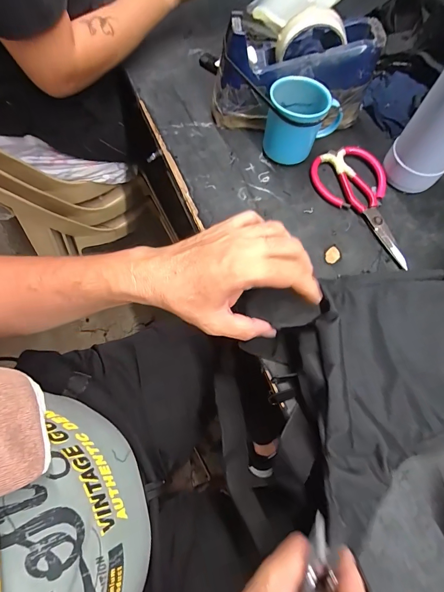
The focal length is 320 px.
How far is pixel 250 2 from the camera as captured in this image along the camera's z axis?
56.4 centimetres

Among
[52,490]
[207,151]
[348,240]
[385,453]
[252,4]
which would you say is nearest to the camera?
[52,490]

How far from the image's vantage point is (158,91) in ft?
1.66

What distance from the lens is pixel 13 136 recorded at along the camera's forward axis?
62.4cm

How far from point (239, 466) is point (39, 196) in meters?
0.61

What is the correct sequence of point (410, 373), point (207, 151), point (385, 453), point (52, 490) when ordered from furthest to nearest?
point (207, 151), point (410, 373), point (385, 453), point (52, 490)

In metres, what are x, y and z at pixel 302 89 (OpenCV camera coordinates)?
(0.104, -0.267, 0.416)

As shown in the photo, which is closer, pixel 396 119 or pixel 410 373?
pixel 410 373

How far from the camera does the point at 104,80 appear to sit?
1.651 feet

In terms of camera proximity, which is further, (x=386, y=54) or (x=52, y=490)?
(x=386, y=54)

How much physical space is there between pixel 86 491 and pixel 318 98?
51.6cm

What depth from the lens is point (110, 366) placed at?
45.2 cm

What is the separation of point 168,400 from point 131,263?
277mm

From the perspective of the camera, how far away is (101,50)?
0.44m

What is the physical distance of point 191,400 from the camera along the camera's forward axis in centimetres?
50.4

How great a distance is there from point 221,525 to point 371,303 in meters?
0.34

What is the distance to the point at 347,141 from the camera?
0.47 metres

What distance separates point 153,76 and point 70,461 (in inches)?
21.80

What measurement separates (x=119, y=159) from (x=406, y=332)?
0.62m

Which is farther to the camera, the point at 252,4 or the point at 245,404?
the point at 252,4

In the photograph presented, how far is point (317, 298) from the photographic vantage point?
0.30 metres

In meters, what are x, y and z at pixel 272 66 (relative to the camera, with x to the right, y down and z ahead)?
(0.064, -0.292, 0.409)

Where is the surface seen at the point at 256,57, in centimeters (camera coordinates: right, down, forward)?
(4.5, -31.5, 42.5)
